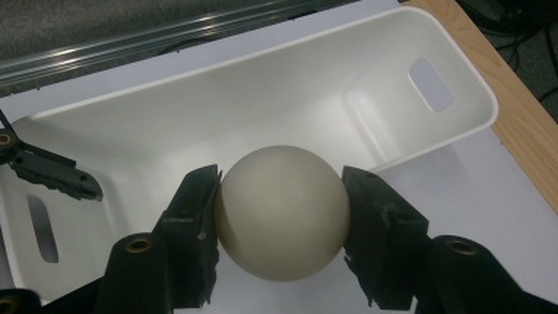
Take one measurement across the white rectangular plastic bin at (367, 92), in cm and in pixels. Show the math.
Actual size ≈ 27.5 cm
Opposite edges: (2, 223), (454, 44)
Size in the image = √((454 − 2)² + (223 − 44)²) = 486 px
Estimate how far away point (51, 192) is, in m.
0.190
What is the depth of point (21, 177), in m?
0.151
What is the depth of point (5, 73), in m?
1.049
